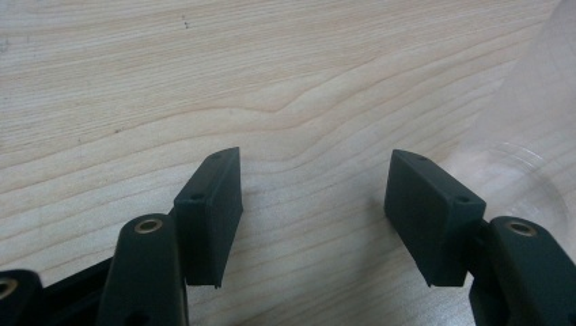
Given the point at column 549, row 250 and the point at column 534, row 131, the farther one from the lens is the point at column 534, row 131.
The distance from the camera to the point at column 292, row 298 is 95 millimetres.
The point at column 364, row 106 is at a depth of 133 millimetres.
From the point at column 364, row 106 to the point at column 256, row 160 it is 55 millimetres.
Looking through the camera, the point at column 218, row 44 is about 151 millimetres away.
Looking through the camera, the point at column 256, row 160 is about 119 millimetres away.
